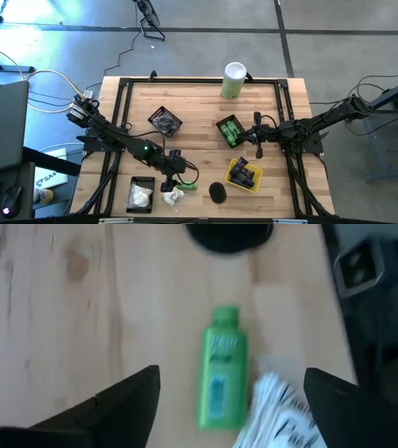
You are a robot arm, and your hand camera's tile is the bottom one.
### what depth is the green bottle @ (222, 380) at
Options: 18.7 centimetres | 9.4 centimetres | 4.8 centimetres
18.7 centimetres

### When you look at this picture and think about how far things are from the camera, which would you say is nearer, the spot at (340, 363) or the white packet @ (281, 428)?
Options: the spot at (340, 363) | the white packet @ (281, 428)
the white packet @ (281, 428)

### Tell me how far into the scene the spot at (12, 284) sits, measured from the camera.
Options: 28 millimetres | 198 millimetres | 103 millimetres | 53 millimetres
198 millimetres

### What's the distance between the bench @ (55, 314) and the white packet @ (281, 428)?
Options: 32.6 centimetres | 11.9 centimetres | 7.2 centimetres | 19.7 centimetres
19.7 centimetres

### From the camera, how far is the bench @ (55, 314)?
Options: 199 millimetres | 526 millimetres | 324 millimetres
199 millimetres

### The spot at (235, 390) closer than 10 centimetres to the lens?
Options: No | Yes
No

